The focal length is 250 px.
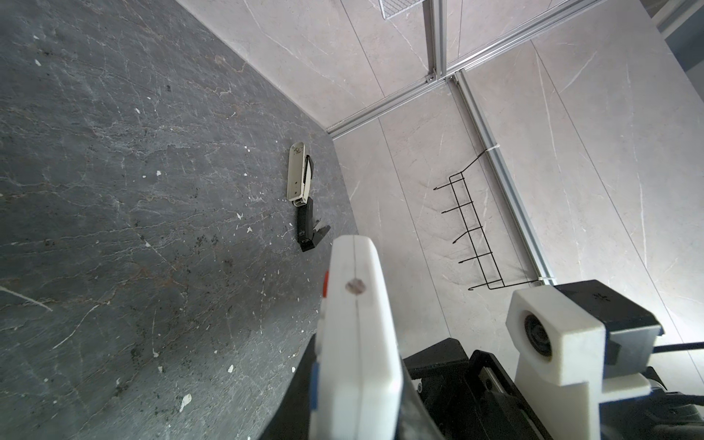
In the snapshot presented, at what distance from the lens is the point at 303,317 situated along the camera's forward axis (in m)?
0.420

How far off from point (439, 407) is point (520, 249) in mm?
689

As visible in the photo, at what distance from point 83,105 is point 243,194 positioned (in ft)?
0.623

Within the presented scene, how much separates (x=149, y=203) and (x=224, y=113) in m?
0.209

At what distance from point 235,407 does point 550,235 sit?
81.8 centimetres

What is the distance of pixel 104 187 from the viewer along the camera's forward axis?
0.224m

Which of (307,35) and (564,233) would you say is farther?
(564,233)

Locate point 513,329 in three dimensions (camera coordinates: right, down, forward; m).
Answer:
(0.090, 0.063, 0.137)

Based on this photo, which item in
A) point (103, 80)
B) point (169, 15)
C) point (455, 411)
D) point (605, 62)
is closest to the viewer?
point (455, 411)

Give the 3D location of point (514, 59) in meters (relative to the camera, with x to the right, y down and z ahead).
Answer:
(0.507, -0.431, 0.764)

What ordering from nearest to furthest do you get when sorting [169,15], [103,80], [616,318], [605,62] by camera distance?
[616,318]
[103,80]
[169,15]
[605,62]

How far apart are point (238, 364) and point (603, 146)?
3.141 feet

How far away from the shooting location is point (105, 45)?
264mm

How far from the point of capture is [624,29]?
0.674m

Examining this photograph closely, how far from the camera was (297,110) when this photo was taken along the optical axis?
691 millimetres

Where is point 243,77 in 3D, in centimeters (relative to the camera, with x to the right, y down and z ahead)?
(-21.7, -24.5, 49.5)

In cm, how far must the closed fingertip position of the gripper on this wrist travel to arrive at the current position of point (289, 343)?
32.7

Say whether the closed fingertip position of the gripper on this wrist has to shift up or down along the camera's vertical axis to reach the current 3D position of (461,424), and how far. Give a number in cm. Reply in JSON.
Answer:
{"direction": "down", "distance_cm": 8.5}

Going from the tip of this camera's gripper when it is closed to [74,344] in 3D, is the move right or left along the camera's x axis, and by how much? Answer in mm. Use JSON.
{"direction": "left", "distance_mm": 199}

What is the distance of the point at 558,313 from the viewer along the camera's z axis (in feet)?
0.362

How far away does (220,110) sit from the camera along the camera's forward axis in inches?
15.68

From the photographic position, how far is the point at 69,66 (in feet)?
0.750

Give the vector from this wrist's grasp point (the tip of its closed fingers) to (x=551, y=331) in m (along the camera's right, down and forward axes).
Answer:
(0.088, -0.001, 0.014)

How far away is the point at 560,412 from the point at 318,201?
1.807ft

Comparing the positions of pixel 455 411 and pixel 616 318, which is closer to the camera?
pixel 616 318

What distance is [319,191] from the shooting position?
65.5 cm

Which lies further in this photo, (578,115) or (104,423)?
(578,115)
